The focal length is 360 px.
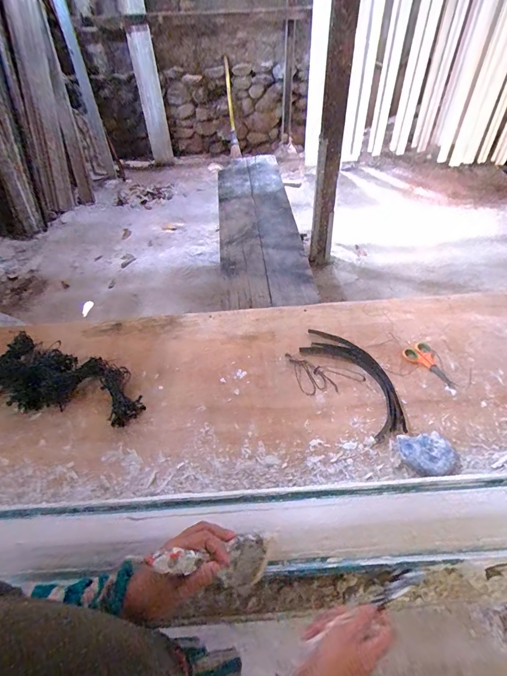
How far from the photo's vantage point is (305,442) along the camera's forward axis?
645 millimetres

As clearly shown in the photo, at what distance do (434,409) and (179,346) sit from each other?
0.542m

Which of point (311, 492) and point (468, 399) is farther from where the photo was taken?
point (468, 399)

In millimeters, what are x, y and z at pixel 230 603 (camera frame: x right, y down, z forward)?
(-31, 356, 482)

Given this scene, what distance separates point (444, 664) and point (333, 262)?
1.851 meters

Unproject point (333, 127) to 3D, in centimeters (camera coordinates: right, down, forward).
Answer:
(36.4, -95.9, 164.1)

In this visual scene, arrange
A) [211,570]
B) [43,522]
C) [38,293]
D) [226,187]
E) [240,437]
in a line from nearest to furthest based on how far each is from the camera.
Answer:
[211,570]
[43,522]
[240,437]
[226,187]
[38,293]

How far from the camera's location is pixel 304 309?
885 mm

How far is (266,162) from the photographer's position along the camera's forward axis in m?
2.143

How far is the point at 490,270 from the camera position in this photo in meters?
2.201

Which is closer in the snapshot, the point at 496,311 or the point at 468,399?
the point at 468,399

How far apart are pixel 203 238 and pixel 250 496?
2.325m

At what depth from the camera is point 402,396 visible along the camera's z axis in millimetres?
705

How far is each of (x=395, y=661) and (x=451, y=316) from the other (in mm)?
1002

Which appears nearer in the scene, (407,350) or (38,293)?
(407,350)

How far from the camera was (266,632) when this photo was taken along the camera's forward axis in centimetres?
105.1

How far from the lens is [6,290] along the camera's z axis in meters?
2.338

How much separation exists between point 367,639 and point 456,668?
96.5cm

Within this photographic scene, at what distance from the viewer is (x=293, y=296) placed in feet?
4.327

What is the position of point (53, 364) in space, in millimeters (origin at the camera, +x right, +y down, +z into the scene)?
(-418, 55, 754)

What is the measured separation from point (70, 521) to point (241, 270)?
110.4 cm

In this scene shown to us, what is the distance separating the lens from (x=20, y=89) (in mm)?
2093

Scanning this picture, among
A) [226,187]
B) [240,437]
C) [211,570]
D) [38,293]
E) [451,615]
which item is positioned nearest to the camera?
[211,570]
